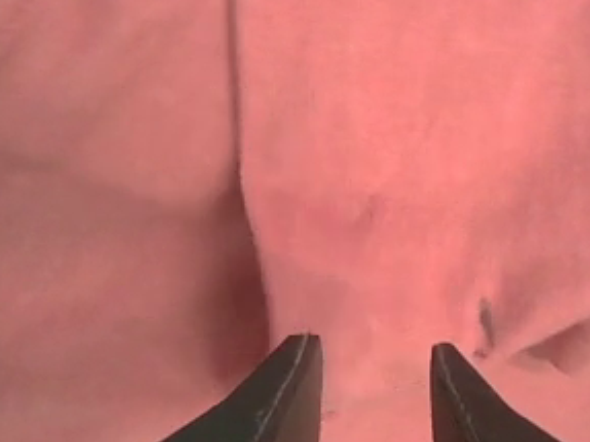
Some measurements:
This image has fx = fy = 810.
Question: Depth reading at the point at (403, 128)?
Answer: ~198 millimetres

Question: Camera distance of the point at (385, 134)?
Answer: ~197 millimetres

Question: What's the 3D distance the point at (151, 403) to the point at (163, 249)?
Answer: ~41 millimetres

Question: Range to the point at (313, 268)?
Answer: ~196 millimetres

